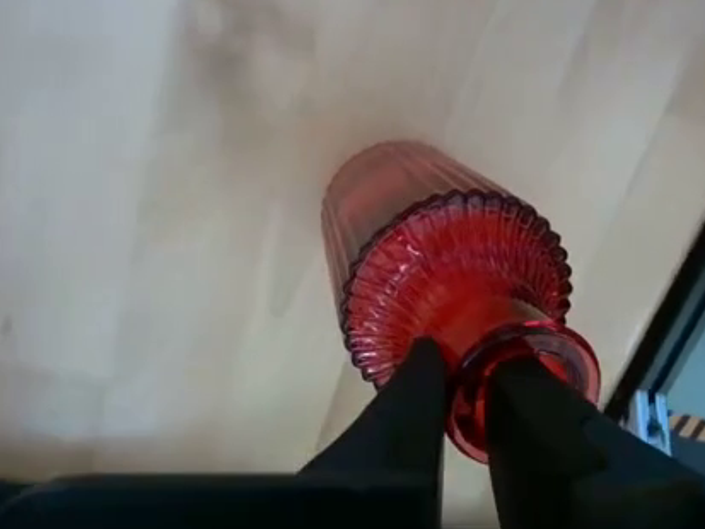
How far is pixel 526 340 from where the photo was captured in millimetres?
93

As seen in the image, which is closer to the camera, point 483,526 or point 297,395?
point 297,395

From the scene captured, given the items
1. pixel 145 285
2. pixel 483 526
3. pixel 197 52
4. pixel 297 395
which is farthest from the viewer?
pixel 483 526

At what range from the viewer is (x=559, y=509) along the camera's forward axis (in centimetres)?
5.8

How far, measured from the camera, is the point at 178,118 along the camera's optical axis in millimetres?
205

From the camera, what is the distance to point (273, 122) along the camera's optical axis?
0.209 m

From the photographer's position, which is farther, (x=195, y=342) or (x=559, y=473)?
(x=195, y=342)

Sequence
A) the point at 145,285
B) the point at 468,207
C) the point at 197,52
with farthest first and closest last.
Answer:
the point at 145,285 → the point at 197,52 → the point at 468,207

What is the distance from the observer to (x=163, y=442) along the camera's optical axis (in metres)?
0.258

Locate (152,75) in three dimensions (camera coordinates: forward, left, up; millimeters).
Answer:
(199, 69, 66)

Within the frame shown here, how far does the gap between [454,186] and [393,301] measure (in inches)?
1.21

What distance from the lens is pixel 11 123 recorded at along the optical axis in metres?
0.201

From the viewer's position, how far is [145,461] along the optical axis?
0.261 metres

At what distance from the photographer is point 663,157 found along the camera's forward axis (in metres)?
0.230

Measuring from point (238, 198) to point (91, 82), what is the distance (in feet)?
0.204

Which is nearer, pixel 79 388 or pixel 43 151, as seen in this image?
pixel 43 151

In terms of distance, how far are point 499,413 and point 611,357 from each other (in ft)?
0.722

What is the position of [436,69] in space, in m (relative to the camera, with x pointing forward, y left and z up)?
(0.207, -0.032, 0.074)

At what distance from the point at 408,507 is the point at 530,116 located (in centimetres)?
20.9

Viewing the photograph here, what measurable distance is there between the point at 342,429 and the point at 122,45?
7.26 inches

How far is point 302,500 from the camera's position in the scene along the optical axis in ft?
0.115

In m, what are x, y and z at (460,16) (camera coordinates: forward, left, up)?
(0.200, -0.040, 0.092)

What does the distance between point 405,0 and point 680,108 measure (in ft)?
0.415
